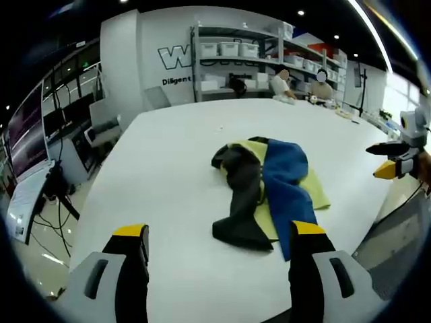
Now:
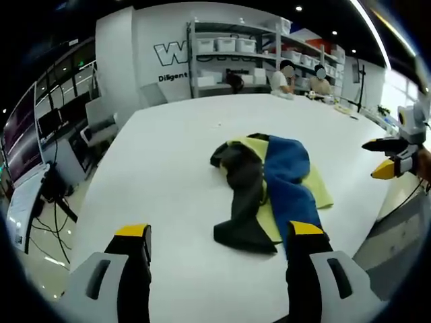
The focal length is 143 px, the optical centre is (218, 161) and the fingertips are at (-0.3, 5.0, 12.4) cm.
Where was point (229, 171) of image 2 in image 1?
[229, 172]
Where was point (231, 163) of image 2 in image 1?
[231, 164]
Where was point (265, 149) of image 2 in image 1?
[264, 151]
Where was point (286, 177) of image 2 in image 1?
[284, 178]
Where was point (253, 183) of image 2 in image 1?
[251, 184]
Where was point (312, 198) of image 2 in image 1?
[309, 199]
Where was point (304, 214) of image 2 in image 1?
[301, 214]
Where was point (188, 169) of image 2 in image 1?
[190, 170]
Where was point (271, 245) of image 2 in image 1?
[268, 242]
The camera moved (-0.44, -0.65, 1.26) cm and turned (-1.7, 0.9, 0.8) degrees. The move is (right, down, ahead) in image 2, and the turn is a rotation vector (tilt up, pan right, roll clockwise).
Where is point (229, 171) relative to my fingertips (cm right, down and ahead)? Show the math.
Same point in image 1: (229, 172)
Lens distortion: small
Without the rotation = (229, 172) rotated by (1.7, -0.9, -0.8) degrees = (227, 168)
Shift in y = 168 − 171 = -3 px, too small to triangulate
Estimated depth ≈ 29.5 cm
Right of the camera = (x − centre x) × depth ÷ focal length = (229 − 218) × 29.5 ÷ 143 = 2.3 cm
Down from the camera = (y − centre y) × depth ÷ focal length = (171 − 161) × 29.5 ÷ 143 = 2.1 cm
From the fingertips = (right, down, depth) − fingertips = (2.3, 2.1, 29.5) − (-0.3, 5.0, 12.4) = (2.6, -2.9, 17.1) cm
Would closing now pinch that exact spot? no
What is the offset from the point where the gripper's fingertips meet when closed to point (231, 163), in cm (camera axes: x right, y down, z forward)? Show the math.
Same point in image 1: (231, 164)
Lens distortion: small
Without the rotation = (231, 164) rotated by (1.7, -0.9, -0.8) degrees = (229, 160)
Shift in y = 160 − 163 = -3 px, too small to triangulate
Estimated depth ≈ 29.2 cm
Right of the camera ≈ 2.8 cm
Down from the camera ≈ 0.3 cm
From the fingertips = (right, down, depth) − fingertips = (2.8, 0.3, 29.2) − (-0.3, 5.0, 12.4) = (3.1, -4.7, 16.8) cm
Would closing now pinch that exact spot? no
